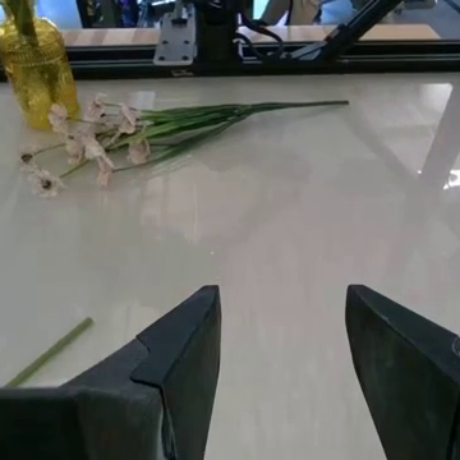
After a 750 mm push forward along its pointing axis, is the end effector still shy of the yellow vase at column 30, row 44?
no
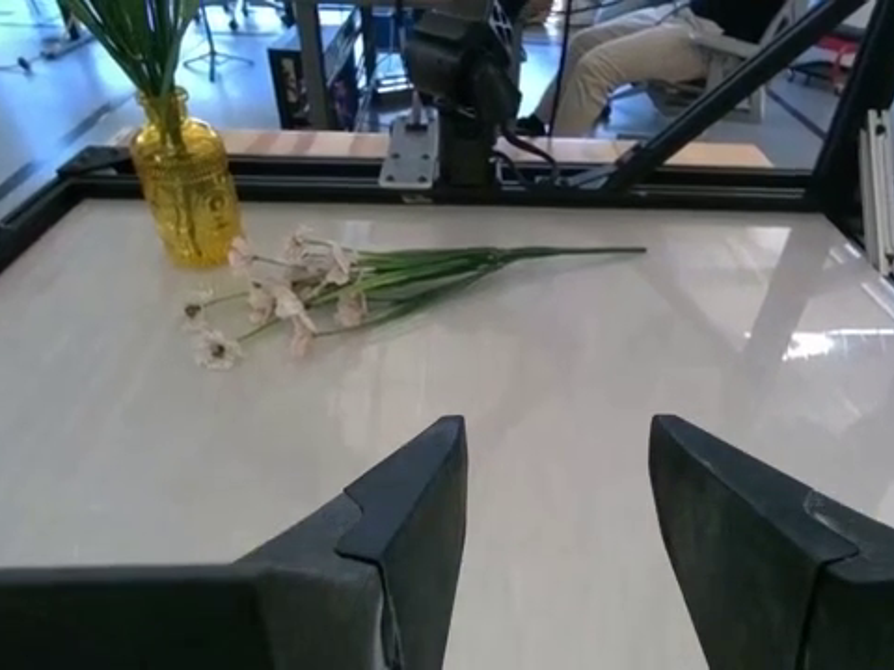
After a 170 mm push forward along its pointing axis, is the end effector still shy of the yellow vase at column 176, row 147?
yes
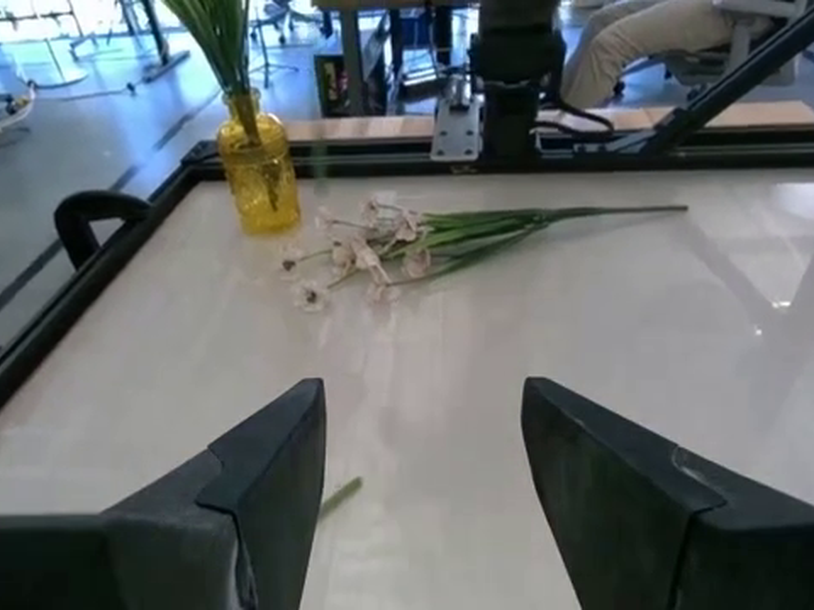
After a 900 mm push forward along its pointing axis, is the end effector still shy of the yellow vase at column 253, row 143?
no
